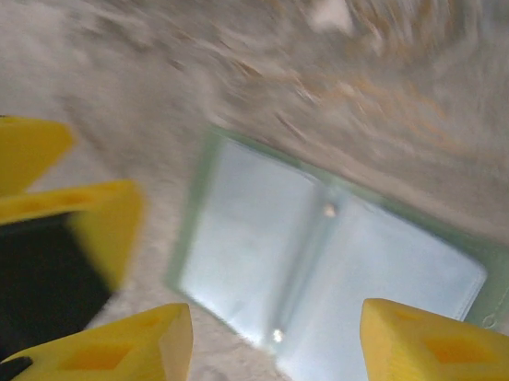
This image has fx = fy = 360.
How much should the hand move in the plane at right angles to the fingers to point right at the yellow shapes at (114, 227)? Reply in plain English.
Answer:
5.6 cm left and 0.4 cm up to line up with the yellow shapes at (114, 227).
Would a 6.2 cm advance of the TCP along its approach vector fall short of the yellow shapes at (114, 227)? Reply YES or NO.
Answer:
NO
